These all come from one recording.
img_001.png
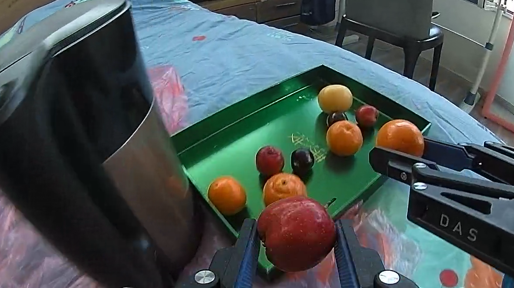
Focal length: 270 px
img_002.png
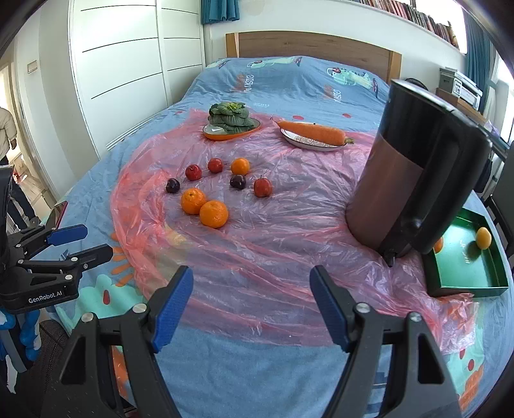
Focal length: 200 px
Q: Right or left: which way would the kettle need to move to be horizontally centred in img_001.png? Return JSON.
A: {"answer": "right"}
